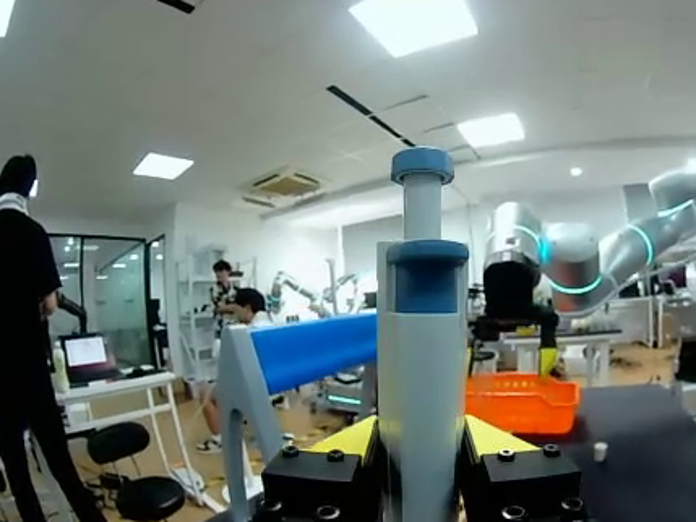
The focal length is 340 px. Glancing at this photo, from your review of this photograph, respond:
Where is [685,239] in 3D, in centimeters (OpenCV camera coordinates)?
(77.7, -7.7, 51.8)

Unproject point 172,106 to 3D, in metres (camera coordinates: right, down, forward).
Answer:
(-1.493, -1.268, 2.367)

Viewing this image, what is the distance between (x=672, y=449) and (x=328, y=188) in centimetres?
486.9

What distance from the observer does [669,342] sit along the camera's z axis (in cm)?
305.8

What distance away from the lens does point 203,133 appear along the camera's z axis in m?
2.902

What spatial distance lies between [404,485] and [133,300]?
6.175 meters

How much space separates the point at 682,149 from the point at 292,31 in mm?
4266

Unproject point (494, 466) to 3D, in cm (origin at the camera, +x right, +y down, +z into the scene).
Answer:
(3.1, 4.7, 6.3)

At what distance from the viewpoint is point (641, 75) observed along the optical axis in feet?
5.536

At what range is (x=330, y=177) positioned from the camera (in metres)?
4.421

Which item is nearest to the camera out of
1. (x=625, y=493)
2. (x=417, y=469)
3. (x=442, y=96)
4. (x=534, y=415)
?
(x=417, y=469)

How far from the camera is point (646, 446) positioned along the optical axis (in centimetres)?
33.8

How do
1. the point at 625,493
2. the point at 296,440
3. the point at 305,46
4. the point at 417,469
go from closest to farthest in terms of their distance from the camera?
1. the point at 417,469
2. the point at 625,493
3. the point at 305,46
4. the point at 296,440

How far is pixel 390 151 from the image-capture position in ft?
12.207

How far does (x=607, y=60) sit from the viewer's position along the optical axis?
5.531 feet

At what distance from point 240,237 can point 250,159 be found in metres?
1.964

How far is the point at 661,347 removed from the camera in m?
3.067

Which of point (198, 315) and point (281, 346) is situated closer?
point (281, 346)

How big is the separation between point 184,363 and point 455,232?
4.711m

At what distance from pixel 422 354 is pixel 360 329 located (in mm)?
390

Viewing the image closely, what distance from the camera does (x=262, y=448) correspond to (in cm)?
27.9

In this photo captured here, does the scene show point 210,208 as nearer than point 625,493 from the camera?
No

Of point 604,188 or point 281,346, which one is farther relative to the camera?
point 604,188
